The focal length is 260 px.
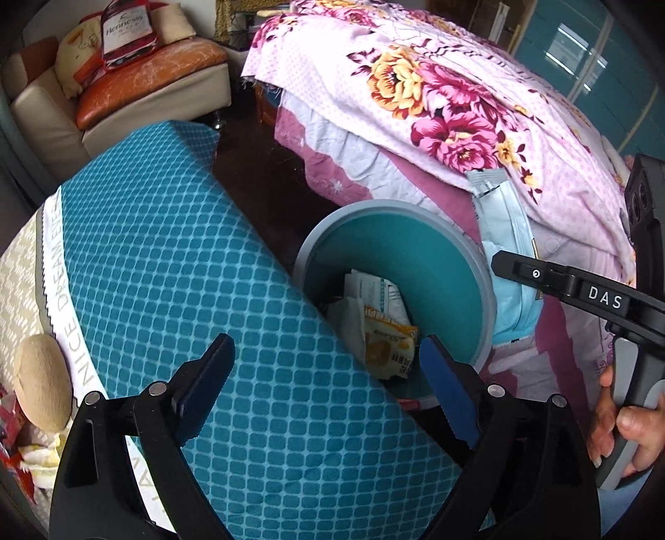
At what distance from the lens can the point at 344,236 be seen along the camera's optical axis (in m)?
0.312

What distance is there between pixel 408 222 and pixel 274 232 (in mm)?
623

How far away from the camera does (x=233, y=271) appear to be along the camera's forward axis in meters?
0.179

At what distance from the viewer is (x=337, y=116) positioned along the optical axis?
0.406 m

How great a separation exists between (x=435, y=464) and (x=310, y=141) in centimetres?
58.3

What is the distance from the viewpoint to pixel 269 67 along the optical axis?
43.2 centimetres

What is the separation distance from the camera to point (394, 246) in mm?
354

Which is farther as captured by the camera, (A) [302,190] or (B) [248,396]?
(A) [302,190]

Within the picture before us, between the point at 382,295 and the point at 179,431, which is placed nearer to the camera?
the point at 179,431

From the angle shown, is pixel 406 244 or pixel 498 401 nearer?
pixel 498 401

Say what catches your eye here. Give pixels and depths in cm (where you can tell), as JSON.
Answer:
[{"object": "sofa", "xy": [158, 96], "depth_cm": 61.2}, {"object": "red printed bag", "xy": [124, 33]}, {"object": "pouch", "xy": [511, 309], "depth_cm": 14.5}, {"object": "yellow snack wrapper", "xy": [388, 340], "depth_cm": 34.0}, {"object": "pink floral quilt", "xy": [457, 104], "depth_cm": 25.3}, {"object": "teal checked cushion", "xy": [187, 270], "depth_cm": 17.6}]

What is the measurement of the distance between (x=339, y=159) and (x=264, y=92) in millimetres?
366

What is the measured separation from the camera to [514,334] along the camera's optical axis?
143 mm

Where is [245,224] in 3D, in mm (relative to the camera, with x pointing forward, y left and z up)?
(202, 66, 38)

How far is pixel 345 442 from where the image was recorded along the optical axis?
13.8 centimetres

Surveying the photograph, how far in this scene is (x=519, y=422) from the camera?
49 millimetres

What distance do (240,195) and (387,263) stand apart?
722mm

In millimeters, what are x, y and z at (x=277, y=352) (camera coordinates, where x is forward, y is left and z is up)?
(160, 31, -54)
